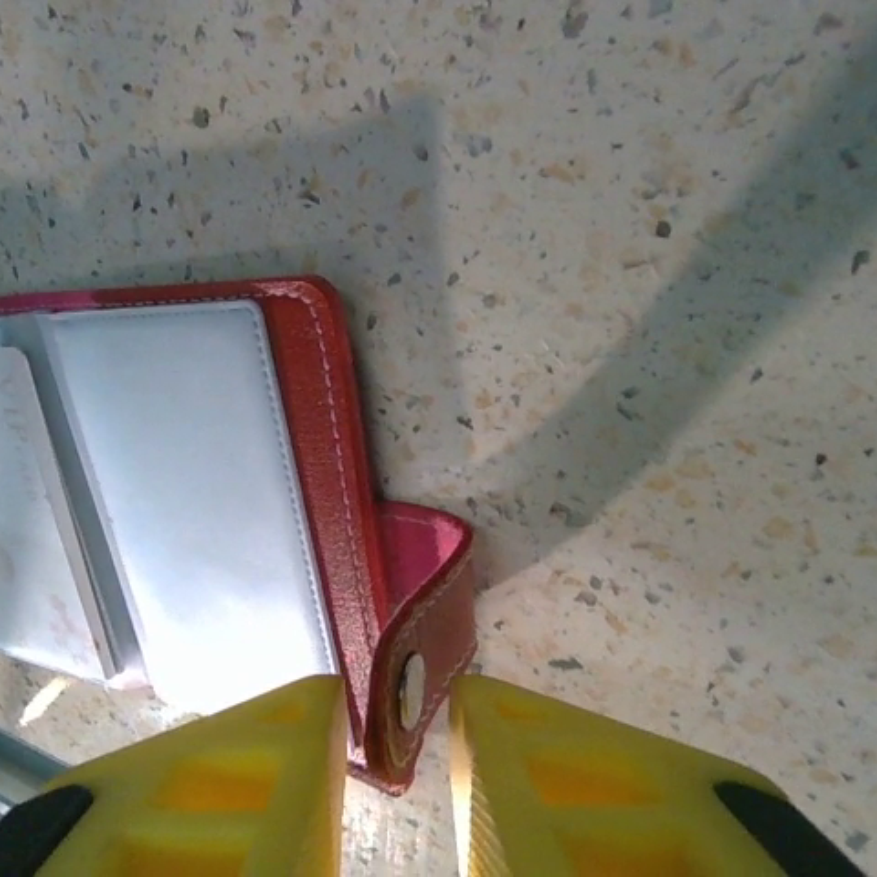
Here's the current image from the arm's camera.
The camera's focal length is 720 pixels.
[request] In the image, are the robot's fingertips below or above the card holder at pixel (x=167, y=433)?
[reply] below
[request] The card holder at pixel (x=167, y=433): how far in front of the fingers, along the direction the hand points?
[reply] 54 millimeters
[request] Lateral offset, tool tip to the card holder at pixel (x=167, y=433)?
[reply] 43 millimeters to the left
